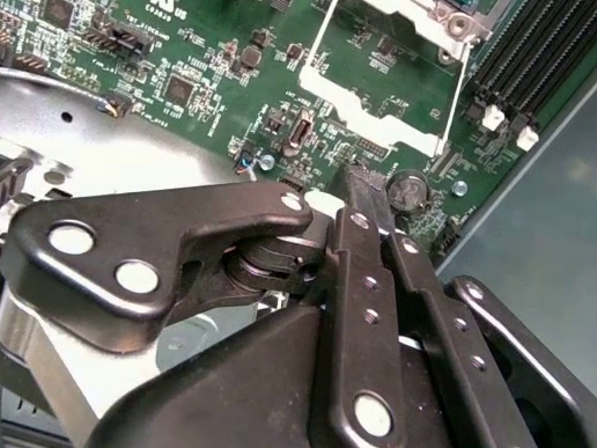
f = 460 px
Q1. Range to the open cpu cover seen at (375, 116) (cm)? Roughly is fine.
A1. 22

Q2. I'm trying to tell which is farther from the camera, the spot at pixel (368, 189) or the spot at pixel (518, 343).
A2. spot at pixel (368, 189)

Q3. dist the spot at pixel (368, 189) to the open cpu cover seen at (375, 116) (cm)? Roughly is fine.
A3. 8

Q4. Identify whichever of the spot at pixel (146, 169) and the spot at pixel (577, 384) lies farther from the camera.
A4. spot at pixel (146, 169)

Q5. How much distance separates the camera from the spot at pixel (565, 244) (cm)? Roughly is fine.
A5. 18

Q6. Please report the distance between the lens and the spot at pixel (426, 316). Report lengths in cm. Roughly is fine.
A6. 10

Q7. What depth would a depth sensor at the camera report for the spot at pixel (188, 98) (cm)? Roughly is fine.
A7. 22

